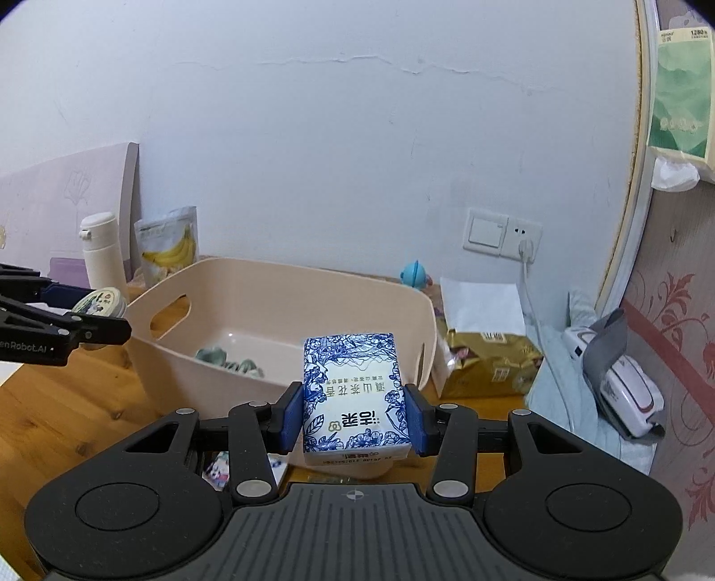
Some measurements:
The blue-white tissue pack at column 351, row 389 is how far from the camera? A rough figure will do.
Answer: ~13 cm.
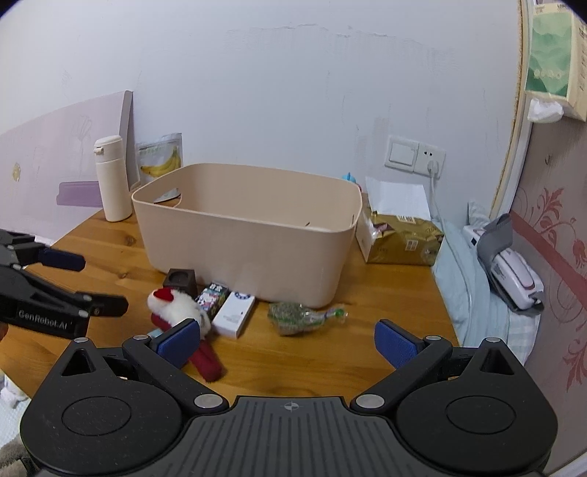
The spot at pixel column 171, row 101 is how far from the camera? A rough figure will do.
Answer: ~66 cm.
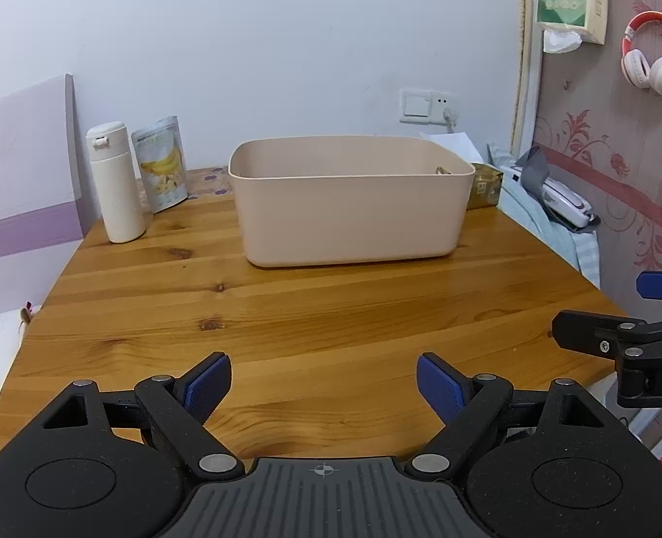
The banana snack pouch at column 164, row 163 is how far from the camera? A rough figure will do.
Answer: ~56 cm.
